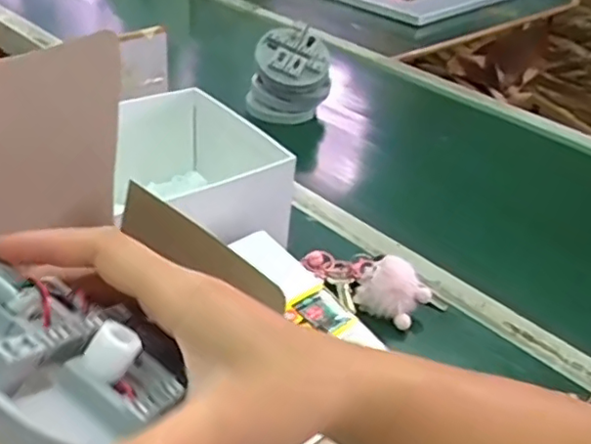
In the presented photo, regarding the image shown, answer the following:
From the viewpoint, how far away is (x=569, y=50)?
2235mm

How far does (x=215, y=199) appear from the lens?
0.581 metres

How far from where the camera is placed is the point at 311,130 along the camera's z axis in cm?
90.9

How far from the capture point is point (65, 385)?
222 mm

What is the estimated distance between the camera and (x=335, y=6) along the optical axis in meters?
1.362

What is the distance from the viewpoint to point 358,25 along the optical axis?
1.302 metres

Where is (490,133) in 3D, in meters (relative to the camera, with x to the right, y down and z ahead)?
(0.301, -0.136, 0.977)

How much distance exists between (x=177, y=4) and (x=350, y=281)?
1.093m

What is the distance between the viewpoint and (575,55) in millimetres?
2254

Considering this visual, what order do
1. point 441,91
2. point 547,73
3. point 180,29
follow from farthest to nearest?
point 547,73, point 180,29, point 441,91

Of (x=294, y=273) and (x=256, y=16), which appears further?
(x=256, y=16)

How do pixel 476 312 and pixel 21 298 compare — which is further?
pixel 476 312

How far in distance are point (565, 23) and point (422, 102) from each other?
1312mm

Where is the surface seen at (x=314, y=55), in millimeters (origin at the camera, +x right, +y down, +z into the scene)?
(25, -230, 862)

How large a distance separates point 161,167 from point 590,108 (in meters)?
2.021

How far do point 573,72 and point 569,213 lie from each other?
5.209ft

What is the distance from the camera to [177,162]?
2.345 feet

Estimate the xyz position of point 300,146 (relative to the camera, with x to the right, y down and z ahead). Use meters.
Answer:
(0.007, -0.110, 0.905)

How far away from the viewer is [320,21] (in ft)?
4.331

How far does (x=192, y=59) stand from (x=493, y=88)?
76.4 cm

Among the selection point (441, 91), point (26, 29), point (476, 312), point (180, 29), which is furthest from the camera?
point (180, 29)

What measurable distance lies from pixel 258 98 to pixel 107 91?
0.589 m

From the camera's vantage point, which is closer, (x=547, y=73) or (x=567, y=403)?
(x=567, y=403)
